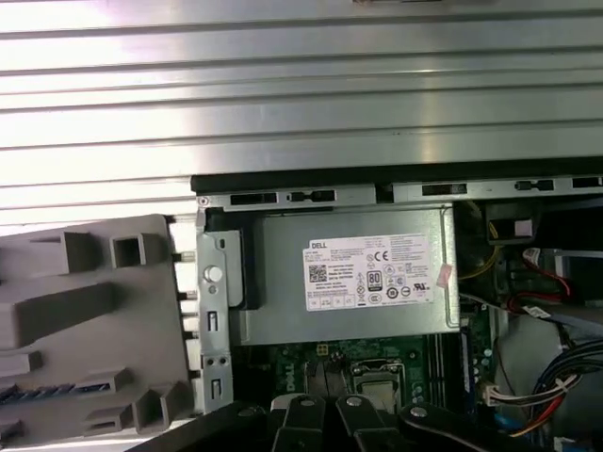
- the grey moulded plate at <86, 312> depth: 33 cm
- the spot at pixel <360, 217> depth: 23 cm
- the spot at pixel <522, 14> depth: 39 cm
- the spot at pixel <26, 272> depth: 37 cm
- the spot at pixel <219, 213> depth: 22 cm
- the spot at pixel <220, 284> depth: 21 cm
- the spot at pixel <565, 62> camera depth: 39 cm
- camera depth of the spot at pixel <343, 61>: 39 cm
